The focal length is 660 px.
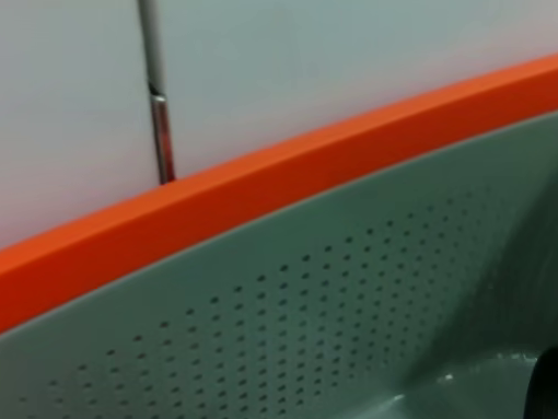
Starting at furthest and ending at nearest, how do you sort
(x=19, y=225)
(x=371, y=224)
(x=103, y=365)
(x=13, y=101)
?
(x=371, y=224) > (x=103, y=365) > (x=19, y=225) > (x=13, y=101)

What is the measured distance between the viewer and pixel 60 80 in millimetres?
185

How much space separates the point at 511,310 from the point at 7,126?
28.3 centimetres

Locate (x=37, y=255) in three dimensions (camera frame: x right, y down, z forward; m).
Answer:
(-0.069, 0.013, 0.192)

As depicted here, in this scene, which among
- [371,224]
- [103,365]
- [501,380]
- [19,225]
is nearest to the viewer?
[19,225]

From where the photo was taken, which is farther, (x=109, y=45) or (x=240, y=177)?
(x=240, y=177)

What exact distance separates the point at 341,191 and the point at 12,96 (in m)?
0.119

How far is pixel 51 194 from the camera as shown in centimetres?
20.5

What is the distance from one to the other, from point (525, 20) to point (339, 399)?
202 mm

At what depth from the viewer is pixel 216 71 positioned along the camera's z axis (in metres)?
0.208

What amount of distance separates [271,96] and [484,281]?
0.178 meters

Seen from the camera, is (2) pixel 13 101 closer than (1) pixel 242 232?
Yes

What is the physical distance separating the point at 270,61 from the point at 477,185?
0.121 m

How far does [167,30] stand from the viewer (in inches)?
7.55

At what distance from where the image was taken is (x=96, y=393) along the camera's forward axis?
0.240 metres

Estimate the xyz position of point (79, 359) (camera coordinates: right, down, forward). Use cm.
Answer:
(-6.7, 5.1, 22.5)

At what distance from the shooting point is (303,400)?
329 millimetres

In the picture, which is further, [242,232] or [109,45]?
[242,232]

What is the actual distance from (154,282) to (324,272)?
78mm

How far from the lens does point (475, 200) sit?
0.973 feet

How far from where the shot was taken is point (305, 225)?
0.248m

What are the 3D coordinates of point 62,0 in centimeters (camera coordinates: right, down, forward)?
(-5.6, -5.4, 17.2)

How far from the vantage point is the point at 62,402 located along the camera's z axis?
23.4 centimetres
